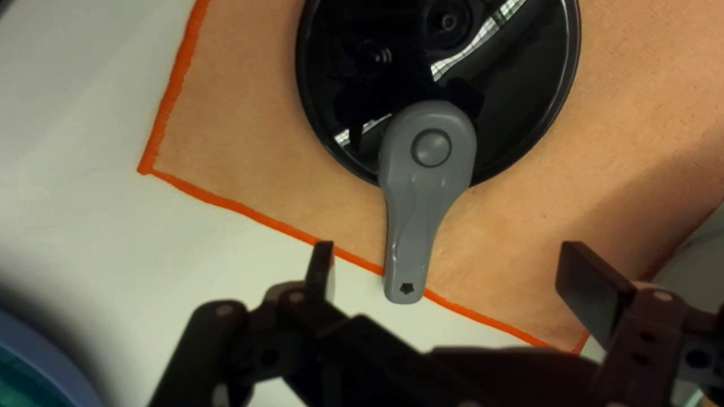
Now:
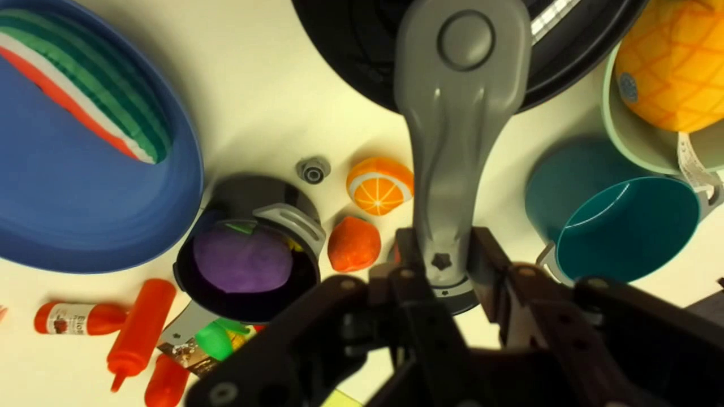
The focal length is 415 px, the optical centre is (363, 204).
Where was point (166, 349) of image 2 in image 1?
out of view
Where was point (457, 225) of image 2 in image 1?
moved
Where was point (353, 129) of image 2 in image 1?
hidden
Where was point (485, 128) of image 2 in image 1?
moved
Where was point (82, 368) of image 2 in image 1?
out of view
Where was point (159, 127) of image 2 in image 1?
out of view
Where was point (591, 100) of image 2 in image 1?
hidden
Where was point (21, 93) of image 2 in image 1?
out of view
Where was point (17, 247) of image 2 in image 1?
out of view
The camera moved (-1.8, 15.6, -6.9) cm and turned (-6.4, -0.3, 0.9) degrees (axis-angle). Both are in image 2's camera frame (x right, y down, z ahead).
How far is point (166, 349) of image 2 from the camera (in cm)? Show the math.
In image 1: out of view, so can't triangulate
Depth by eye ≈ 47.7 cm
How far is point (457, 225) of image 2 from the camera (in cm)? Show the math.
In image 1: it moved, so can't triangulate
Depth by eye ≈ 16.1 cm
